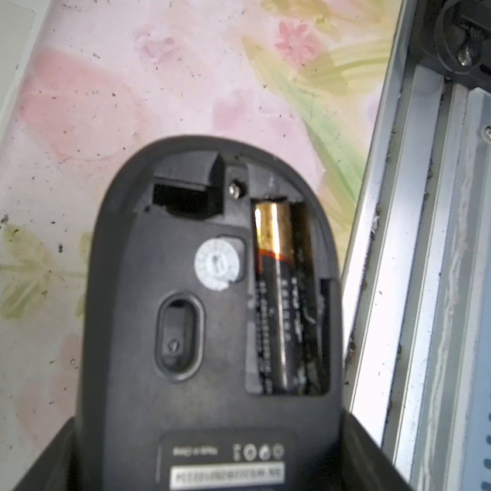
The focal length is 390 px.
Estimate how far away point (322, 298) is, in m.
0.09
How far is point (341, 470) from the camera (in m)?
0.08
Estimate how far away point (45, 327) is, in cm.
18.4
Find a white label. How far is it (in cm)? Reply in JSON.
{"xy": [189, 477], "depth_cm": 7.2}
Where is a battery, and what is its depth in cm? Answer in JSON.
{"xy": [275, 256], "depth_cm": 9.1}
